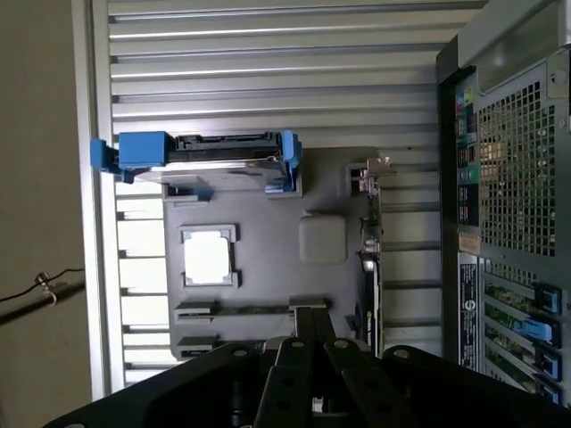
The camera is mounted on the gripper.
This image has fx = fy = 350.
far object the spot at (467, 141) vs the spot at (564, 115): the spot at (467, 141)
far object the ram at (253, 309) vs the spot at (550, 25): the ram at (253, 309)
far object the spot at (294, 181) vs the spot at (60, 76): the spot at (60, 76)
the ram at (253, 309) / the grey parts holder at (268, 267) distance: 4 cm
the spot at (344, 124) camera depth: 35 cm
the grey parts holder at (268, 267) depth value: 35 cm
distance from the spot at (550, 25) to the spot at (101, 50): 38 cm
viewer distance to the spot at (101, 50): 36 cm
